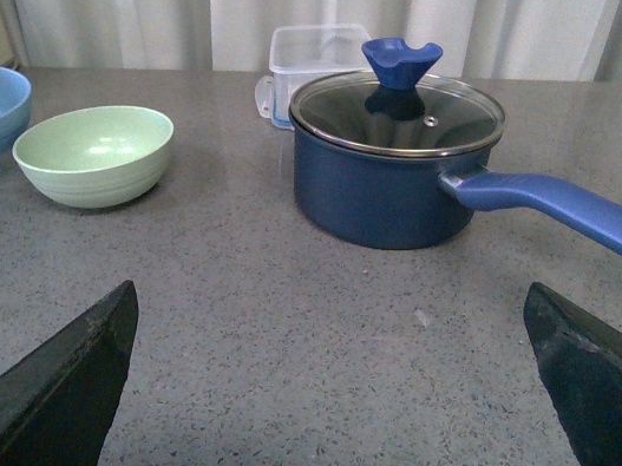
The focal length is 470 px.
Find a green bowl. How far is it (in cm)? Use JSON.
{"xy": [90, 158], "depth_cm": 47.0}
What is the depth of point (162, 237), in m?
0.382
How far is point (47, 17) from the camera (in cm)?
73.2
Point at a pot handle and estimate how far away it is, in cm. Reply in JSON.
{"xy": [611, 224], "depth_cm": 23.8}
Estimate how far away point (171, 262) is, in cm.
35.6
